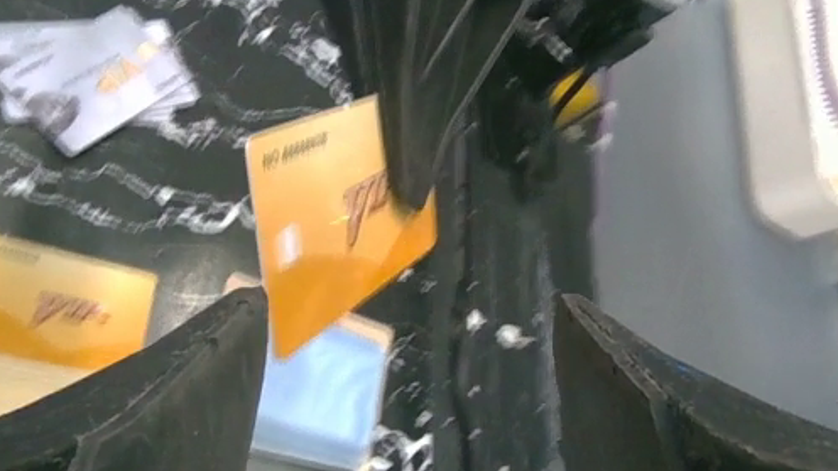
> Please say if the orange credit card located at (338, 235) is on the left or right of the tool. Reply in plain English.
For alignment with the orange credit card located at (338, 235), the direction of travel is left.
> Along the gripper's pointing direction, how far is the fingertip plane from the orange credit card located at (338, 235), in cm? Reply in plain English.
Counting only the direction the gripper points, the orange credit card located at (338, 235) is ahead of the jaw tips by 3.7 cm.
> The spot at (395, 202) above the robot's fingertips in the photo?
Yes.
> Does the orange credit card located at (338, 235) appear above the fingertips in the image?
Yes.
